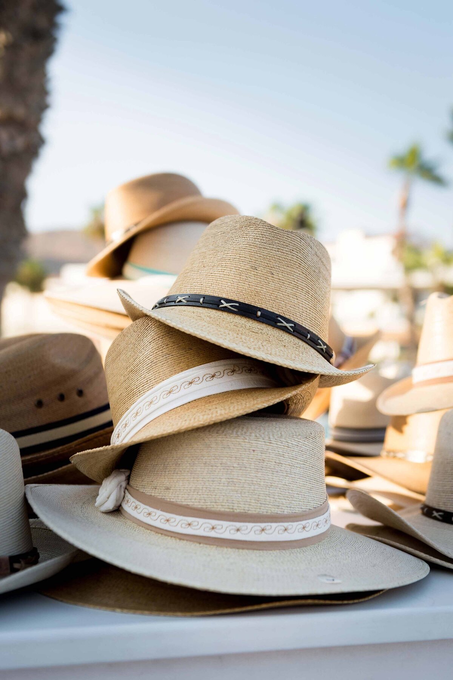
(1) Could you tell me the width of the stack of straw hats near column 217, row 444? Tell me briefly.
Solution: Something like 14.6 inches.
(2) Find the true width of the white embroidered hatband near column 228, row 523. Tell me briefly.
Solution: Somewhere near 1.2 inches.
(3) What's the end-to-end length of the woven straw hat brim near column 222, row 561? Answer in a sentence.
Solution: I'd put the woven straw hat brim near column 222, row 561 at 13.6 inches.
